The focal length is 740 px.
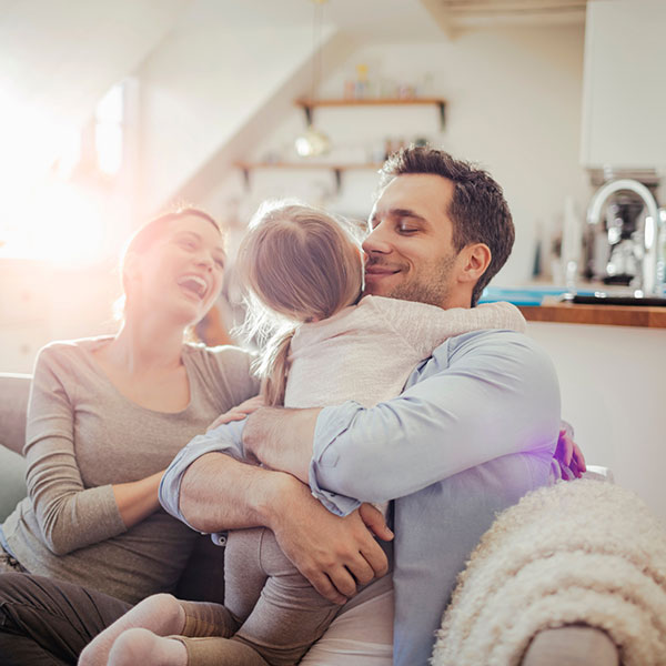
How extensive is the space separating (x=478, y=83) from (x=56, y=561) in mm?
4962

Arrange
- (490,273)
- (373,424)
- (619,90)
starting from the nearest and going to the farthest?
(373,424), (490,273), (619,90)

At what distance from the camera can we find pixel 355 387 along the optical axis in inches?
46.4

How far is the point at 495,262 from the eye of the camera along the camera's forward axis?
1417 mm

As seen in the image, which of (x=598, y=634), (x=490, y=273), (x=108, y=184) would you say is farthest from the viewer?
(x=108, y=184)

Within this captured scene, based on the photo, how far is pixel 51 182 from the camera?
5273mm

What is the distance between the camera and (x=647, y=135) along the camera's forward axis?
403 cm

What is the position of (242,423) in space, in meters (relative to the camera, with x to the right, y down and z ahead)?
(-0.16, 0.16, 1.29)

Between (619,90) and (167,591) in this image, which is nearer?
(167,591)

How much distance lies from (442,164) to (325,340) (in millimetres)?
426

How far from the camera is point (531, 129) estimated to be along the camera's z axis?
5.43 metres

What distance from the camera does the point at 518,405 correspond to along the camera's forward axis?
1.07 m

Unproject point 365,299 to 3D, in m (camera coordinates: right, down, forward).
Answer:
(0.06, -0.06, 1.26)

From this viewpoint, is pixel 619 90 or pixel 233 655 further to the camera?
pixel 619 90

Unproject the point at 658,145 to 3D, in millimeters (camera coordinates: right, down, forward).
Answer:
(1775, -1019, 4016)

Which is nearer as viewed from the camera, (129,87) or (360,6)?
(360,6)

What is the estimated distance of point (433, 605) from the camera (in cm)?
105

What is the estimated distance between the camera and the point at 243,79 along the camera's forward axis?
5.62 m

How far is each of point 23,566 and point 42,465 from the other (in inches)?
8.2

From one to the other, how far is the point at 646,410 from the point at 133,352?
4.71 ft

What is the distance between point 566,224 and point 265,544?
403cm

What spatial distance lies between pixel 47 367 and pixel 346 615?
86cm

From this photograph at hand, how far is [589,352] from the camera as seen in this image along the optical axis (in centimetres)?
219
